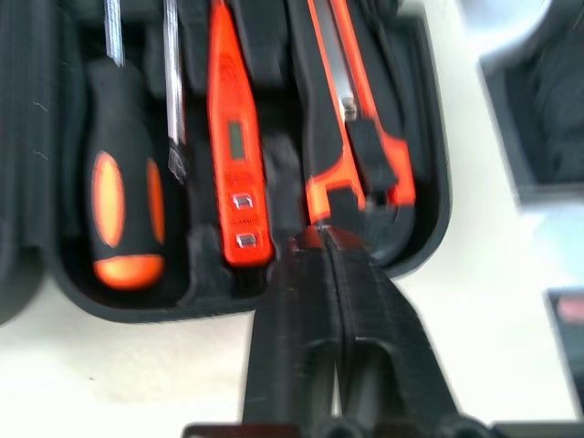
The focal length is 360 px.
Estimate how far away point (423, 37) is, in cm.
14.2
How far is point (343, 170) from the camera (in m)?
0.123
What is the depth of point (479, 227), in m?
0.158
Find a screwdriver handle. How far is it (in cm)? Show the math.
Position in the image: (124, 201)
Edges: (85, 176), (157, 171)
Span in the image = sqrt((157 - 85)^2 + (176 - 171)^2) = 72 px
Physical span ≈ 2.4 cm
Distance from the camera = focal length * physical span / span in the image = 360 * 2.4 / 72 = 12.0 cm
